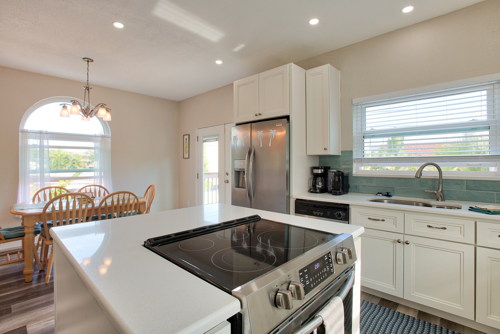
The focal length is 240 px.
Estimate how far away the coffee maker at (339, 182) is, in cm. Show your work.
Opposite edges: (338, 170), (338, 195)
True span ≈ 28.2 cm
Span in pixels = 195 - 170 = 25 px
Depth = focal length · true span / span in pixels = 240 · 28.2 / 25 = 270.7 cm
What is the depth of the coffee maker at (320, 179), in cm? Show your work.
Opposite edges: (320, 166), (317, 193)
True span ≈ 33.3 cm
Span in pixels = √((320 - 317)² + (193 - 166)²) = 27 px
Depth = focal length · true span / span in pixels = 240 · 33.3 / 27 = 296.0 cm
